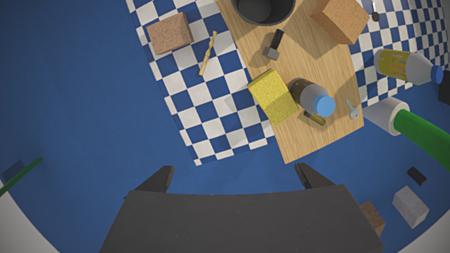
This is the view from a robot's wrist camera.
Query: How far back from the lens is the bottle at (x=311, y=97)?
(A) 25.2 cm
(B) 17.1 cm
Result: (A) 25.2 cm
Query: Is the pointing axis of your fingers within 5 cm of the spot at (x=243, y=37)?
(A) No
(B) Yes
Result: (A) No
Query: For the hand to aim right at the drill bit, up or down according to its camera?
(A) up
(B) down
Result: (A) up
